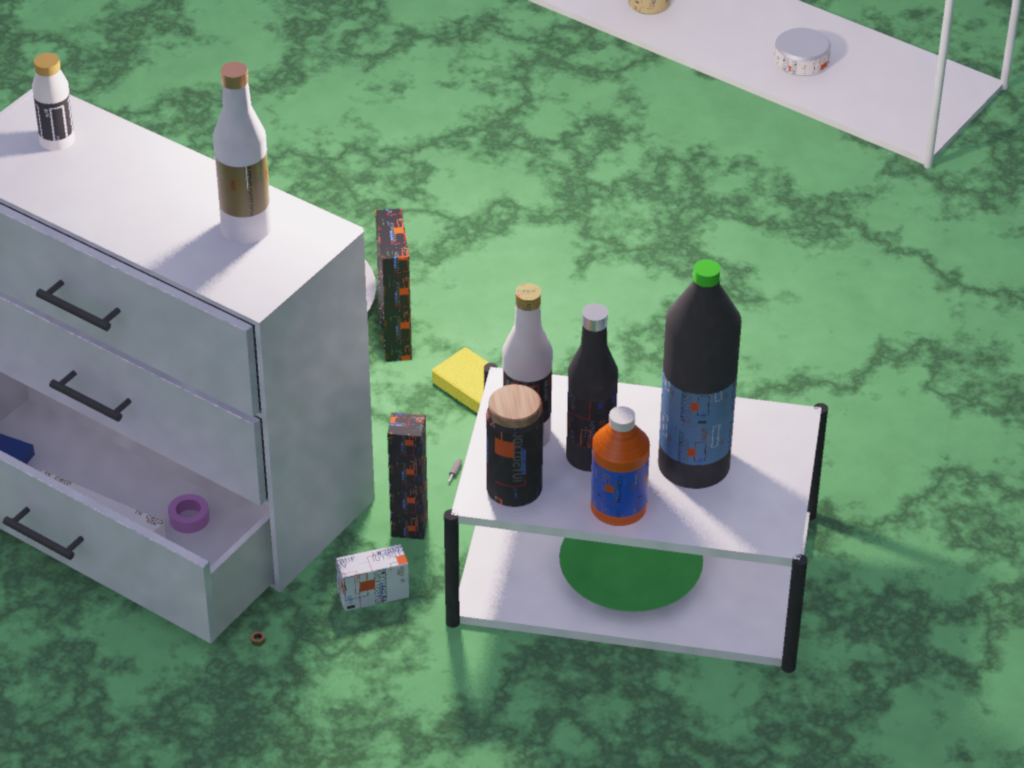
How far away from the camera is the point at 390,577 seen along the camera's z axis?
345.7 centimetres

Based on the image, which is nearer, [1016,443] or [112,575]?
[112,575]

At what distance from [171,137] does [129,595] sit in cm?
94.0

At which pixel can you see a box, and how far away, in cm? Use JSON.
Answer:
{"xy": [393, 284], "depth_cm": 371.5}

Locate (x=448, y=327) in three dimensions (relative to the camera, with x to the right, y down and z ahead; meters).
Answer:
(-0.087, -0.078, 3.861)

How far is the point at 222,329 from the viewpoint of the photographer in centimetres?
322.0

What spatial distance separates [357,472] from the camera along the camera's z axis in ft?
11.632

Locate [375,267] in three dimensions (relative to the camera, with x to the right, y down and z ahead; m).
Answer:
(-0.192, -0.164, 3.953)

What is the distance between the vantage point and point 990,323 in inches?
152.43

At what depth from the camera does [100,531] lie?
3.421m

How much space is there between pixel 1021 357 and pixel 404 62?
42.83 inches

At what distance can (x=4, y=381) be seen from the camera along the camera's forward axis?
367.5 cm

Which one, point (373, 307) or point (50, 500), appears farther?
point (373, 307)

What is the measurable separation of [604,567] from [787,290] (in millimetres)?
612

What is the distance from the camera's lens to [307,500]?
3461mm

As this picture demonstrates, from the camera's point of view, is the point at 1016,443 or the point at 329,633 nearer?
the point at 329,633

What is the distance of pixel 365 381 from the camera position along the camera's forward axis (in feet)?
11.370

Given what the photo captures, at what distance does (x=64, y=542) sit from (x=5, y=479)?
4.21 inches
